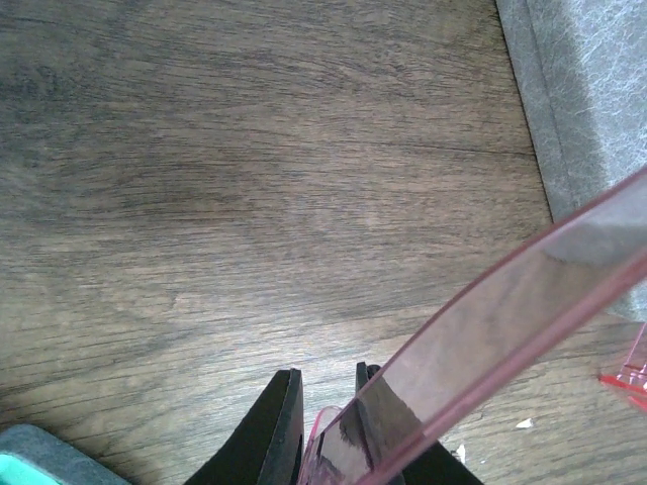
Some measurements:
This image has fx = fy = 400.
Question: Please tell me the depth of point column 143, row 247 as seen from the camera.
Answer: The depth is 13.5 cm.

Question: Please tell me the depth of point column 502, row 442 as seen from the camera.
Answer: The depth is 19.5 cm.

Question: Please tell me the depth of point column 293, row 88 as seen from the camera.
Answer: The depth is 13.9 cm.

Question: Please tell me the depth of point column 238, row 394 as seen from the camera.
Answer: The depth is 15.4 cm.

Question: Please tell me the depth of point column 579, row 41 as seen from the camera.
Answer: The depth is 12.7 cm.

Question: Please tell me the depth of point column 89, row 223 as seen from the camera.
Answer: The depth is 12.9 cm.

